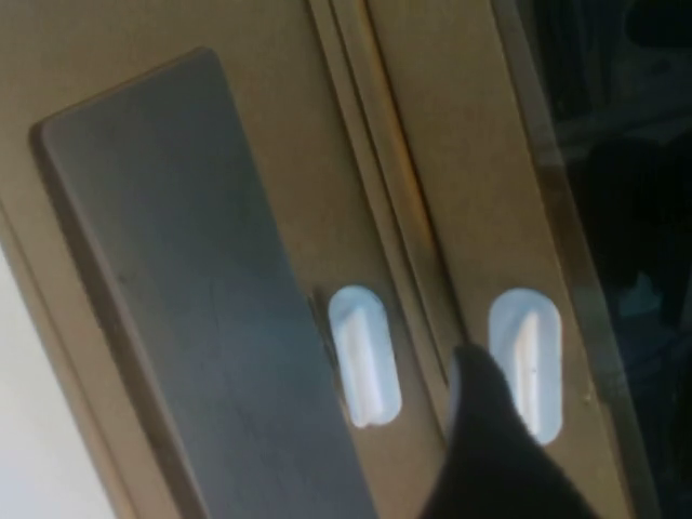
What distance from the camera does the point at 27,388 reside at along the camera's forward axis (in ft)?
0.761

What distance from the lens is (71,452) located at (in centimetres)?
24.1

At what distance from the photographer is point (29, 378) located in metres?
0.233

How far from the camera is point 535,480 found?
4.5 centimetres

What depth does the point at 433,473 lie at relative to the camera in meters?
0.045
